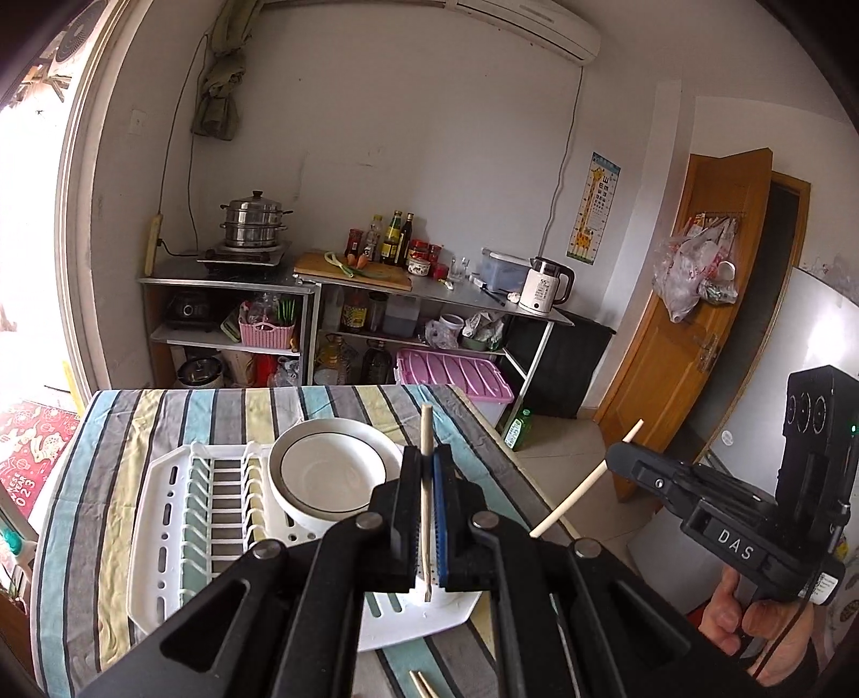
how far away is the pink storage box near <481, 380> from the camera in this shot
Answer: The depth of the pink storage box near <481, 380> is 156 cm.
